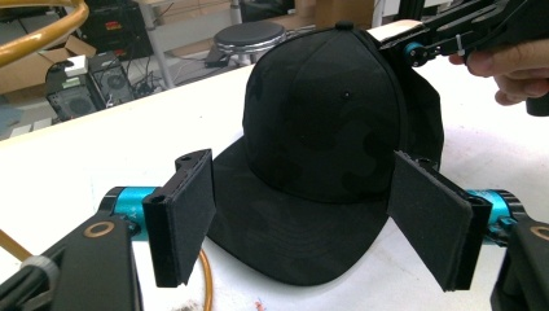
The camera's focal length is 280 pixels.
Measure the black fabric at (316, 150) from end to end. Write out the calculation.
Physical span ~ 18.9 cm
Opposite edges: (234, 254), (386, 62)
Span in the image = sqrt((386 - 234)**2 + (254 - 62)**2) = 245 px
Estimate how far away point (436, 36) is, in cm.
20.7
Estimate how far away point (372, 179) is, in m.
0.232
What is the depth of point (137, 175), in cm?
30.6
